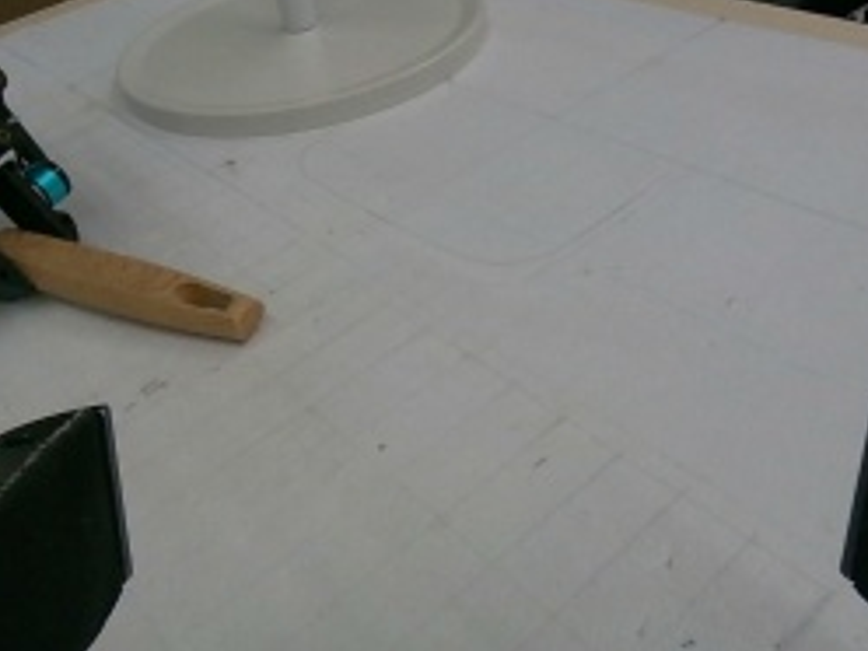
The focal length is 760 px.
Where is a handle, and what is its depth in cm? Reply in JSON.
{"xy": [124, 285], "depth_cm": 26.5}
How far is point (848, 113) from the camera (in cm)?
30.7
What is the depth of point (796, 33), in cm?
36.7
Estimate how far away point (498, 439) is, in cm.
21.2
